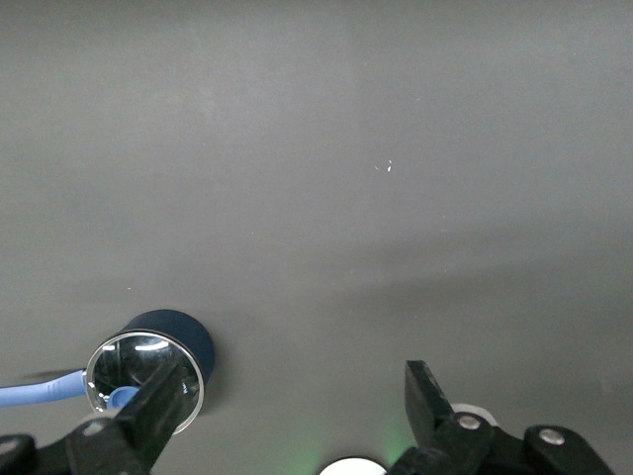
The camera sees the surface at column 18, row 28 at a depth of 20.4 inches.
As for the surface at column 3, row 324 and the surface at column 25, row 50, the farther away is the surface at column 3, row 324.
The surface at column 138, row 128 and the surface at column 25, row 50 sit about 7.0 inches from each other.
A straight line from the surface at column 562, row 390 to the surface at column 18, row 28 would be 39.4 inches long.
